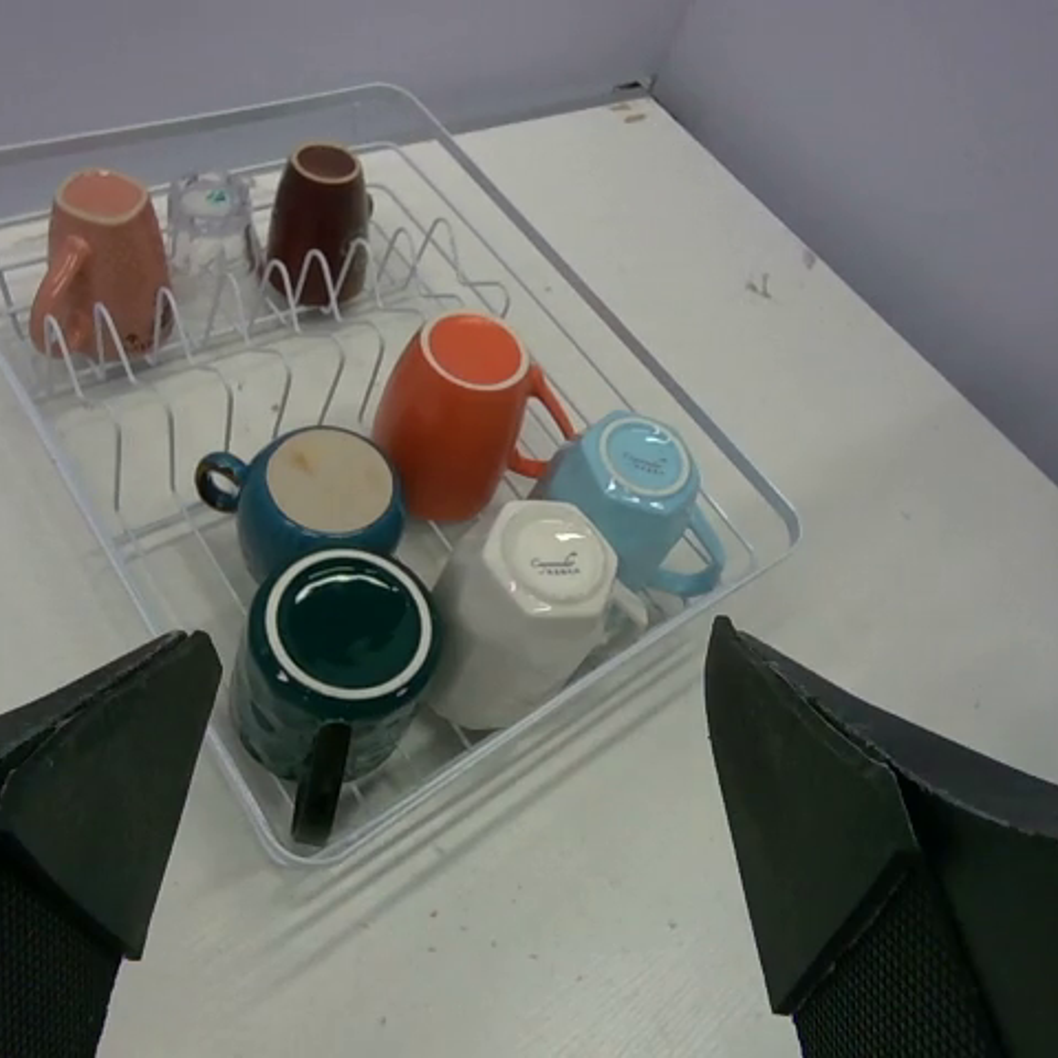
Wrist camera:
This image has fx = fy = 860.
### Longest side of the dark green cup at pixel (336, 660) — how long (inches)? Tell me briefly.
around 4.3 in

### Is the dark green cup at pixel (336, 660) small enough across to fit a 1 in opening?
No.

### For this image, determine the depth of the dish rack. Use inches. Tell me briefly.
21.9 in or so.

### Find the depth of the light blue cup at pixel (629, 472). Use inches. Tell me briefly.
16.1 in or so.

